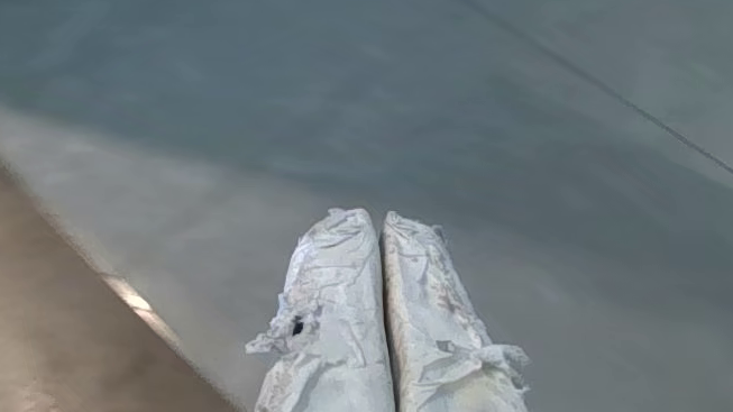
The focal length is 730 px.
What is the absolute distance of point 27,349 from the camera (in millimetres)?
739

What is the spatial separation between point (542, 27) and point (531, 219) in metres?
0.31

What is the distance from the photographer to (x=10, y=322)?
0.76 m

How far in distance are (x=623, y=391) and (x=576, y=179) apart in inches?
10.42

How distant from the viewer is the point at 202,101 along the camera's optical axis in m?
0.93

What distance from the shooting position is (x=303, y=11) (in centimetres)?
103.0

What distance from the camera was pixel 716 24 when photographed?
3.461ft

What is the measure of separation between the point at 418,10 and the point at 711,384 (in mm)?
601

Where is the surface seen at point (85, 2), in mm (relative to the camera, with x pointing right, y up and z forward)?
(-397, 284, 1029)

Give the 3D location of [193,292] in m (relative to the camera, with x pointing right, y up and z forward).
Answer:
(-0.192, -0.096, 0.785)

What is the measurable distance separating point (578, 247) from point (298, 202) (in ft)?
1.06

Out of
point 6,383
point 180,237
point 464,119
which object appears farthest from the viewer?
point 464,119

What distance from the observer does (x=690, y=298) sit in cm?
80.5

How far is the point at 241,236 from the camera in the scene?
2.711ft

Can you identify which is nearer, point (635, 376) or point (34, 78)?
point (635, 376)

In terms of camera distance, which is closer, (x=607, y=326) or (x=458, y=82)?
(x=607, y=326)

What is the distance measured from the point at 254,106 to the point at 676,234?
52.6cm

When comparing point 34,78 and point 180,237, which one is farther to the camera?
point 34,78

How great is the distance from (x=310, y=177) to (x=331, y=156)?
4.0cm

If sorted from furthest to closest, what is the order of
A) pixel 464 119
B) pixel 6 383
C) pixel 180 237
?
1. pixel 464 119
2. pixel 180 237
3. pixel 6 383

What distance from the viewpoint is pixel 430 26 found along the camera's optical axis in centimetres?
102.1

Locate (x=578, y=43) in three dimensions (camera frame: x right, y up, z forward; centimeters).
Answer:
(27.9, 21.3, 101.8)

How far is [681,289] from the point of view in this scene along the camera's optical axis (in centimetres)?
81.2
